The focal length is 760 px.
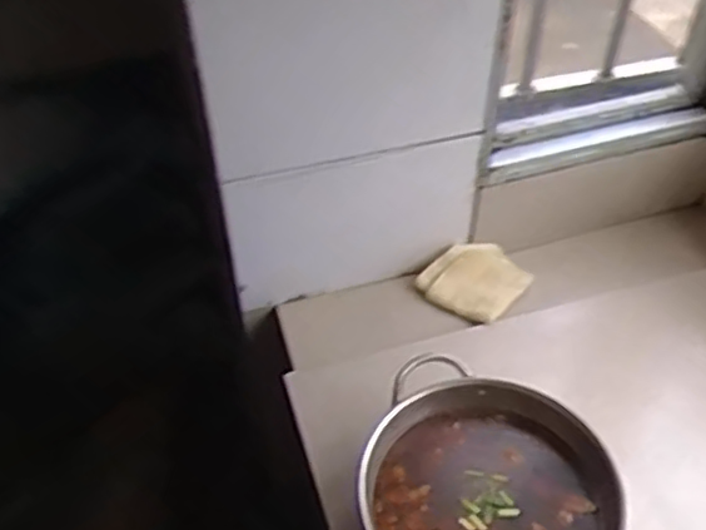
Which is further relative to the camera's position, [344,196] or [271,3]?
[344,196]

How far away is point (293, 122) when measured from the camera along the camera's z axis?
2.455ft

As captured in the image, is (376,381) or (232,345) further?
(232,345)

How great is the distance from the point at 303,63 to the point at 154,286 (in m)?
0.796

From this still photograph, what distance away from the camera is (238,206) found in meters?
0.757

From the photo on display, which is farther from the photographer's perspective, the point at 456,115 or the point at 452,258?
the point at 452,258

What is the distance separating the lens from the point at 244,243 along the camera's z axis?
0.804 meters

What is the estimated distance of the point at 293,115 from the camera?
29.15 inches

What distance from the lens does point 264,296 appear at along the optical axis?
0.873 metres

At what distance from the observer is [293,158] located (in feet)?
2.581

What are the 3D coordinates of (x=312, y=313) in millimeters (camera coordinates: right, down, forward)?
(-48, 57, 886)

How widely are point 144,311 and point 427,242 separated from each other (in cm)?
73.4

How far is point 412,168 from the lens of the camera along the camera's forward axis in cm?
81.0

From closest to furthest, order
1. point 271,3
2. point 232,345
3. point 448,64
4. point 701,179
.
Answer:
point 271,3 → point 448,64 → point 701,179 → point 232,345

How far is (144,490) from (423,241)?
2.556 feet

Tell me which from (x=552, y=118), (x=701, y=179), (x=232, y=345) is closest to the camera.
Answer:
(x=552, y=118)

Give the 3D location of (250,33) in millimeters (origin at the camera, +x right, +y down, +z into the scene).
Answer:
(-86, -196, 642)

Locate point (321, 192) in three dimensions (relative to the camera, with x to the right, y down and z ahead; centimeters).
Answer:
(-3.3, -7.5, 78.4)

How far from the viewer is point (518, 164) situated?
84.7 cm

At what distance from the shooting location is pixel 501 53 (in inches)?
29.33

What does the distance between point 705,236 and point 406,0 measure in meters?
0.557

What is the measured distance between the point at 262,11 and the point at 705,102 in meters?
0.586

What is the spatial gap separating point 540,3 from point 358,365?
1.592ft
